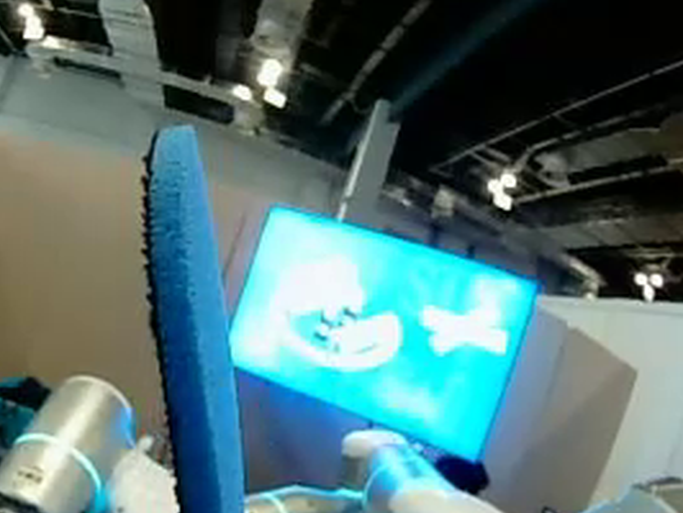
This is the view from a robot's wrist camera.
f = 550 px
In camera coordinates, the spot at pixel (494, 121) has a depth of 5.9 m.
In terms of distance to the camera, between the spot at pixel (602, 416) and the insole at (196, 396) the larger belongs to the spot at pixel (602, 416).
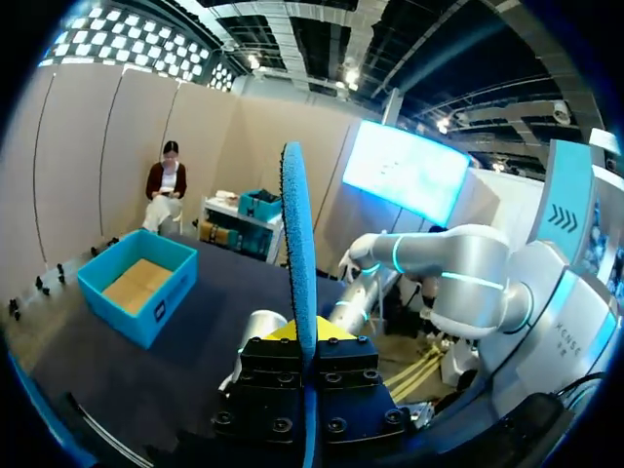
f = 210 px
In camera coordinates, the teal box at (137, 283) has a depth of 0.5 m.
In terms of distance to the camera, between the spot at pixel (358, 73) and the spot at pixel (242, 248) the larger belongs to the spot at pixel (358, 73).
